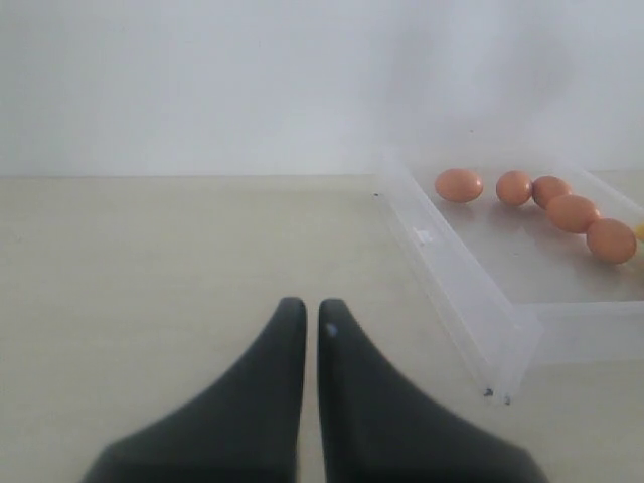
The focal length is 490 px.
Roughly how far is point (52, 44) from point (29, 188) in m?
0.175

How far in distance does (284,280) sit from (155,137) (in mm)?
301

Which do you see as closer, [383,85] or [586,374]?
[586,374]

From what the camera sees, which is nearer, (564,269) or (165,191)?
(564,269)

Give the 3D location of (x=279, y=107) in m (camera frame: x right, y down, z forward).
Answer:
(-0.053, -0.145, 0.640)

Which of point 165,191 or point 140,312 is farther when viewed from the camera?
point 165,191

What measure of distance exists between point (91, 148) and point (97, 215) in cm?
12.5

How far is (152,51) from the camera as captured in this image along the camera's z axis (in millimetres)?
585

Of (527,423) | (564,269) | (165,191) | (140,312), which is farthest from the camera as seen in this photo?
(165,191)

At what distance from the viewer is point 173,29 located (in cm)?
57.2

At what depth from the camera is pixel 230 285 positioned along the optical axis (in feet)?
1.487

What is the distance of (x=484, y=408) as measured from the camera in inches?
13.33

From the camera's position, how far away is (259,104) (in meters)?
0.635

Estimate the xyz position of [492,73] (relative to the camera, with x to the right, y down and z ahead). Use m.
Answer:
(0.223, -0.188, 0.645)

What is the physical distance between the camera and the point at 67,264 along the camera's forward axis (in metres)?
0.475

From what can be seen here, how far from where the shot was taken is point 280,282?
0.461m

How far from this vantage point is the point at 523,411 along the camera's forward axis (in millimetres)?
337

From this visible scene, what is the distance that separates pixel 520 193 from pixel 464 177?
0.068 m

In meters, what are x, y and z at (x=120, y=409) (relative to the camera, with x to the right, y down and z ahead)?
(-0.133, 0.127, 0.333)

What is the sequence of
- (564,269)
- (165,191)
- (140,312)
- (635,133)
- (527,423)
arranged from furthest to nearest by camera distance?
(635,133)
(165,191)
(564,269)
(140,312)
(527,423)

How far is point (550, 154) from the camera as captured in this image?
70.9cm

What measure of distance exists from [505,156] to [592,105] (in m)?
0.135

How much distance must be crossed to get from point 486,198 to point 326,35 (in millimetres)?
278
